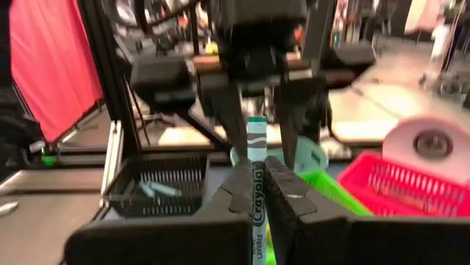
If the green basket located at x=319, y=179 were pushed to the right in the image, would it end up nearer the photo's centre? no
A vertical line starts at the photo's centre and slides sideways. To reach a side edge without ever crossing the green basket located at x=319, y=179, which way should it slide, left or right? left
